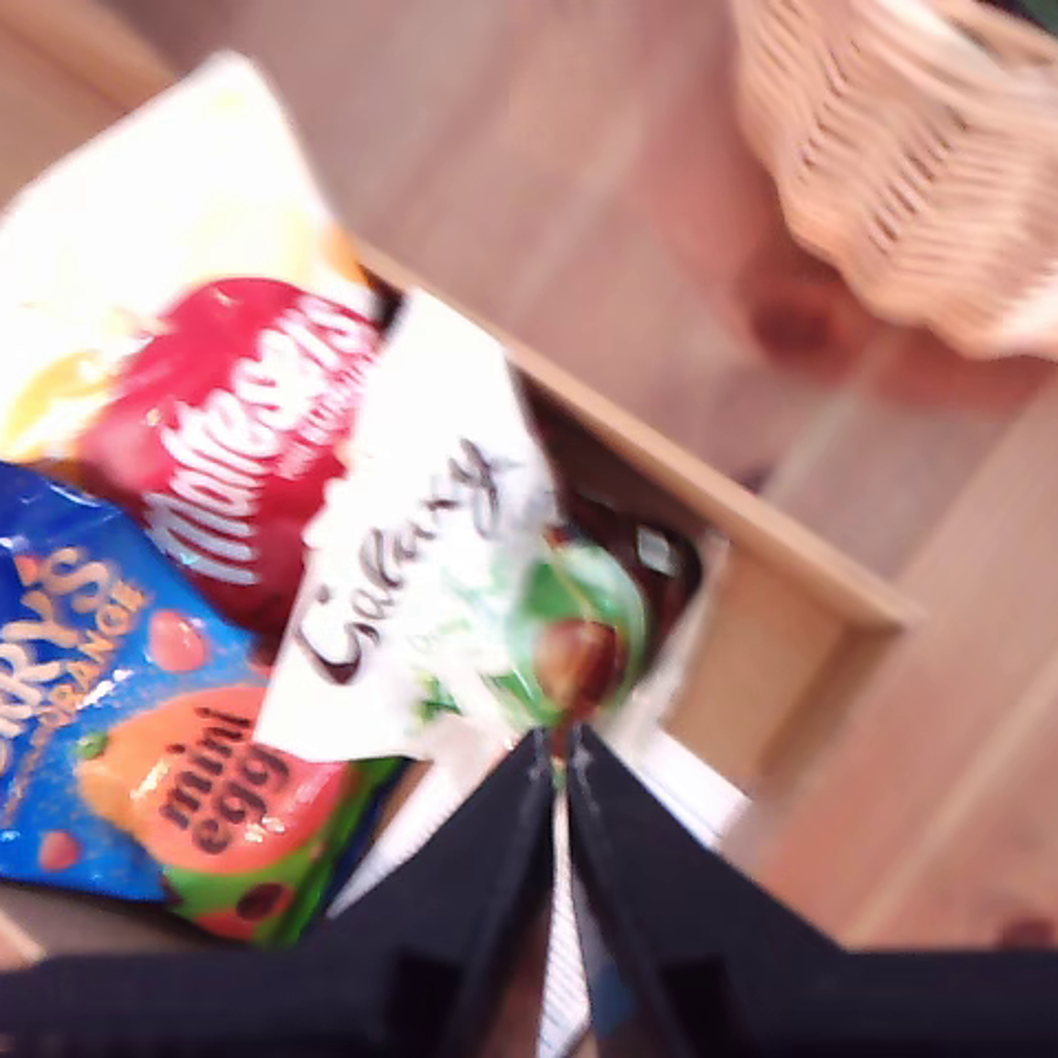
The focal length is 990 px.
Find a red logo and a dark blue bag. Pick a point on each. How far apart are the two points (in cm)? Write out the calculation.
Red logo: pixel (234, 441), depth ~ 25.5 cm
Dark blue bag: pixel (49, 706), depth ~ 26.1 cm
Difference across the image ~ 8.5 cm
Depth difference = 26.1 - 25.5 = 0.6 cm
Distance = sqrt(difference across the image**2 + depth difference**2) = sqrt(8.5**2 + 0.6**2) = 8.5 cm
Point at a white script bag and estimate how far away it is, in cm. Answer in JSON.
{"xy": [446, 574], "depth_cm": 24.7}
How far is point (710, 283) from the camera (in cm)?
30.9
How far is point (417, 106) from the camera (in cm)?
32.9
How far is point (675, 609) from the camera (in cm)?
26.4
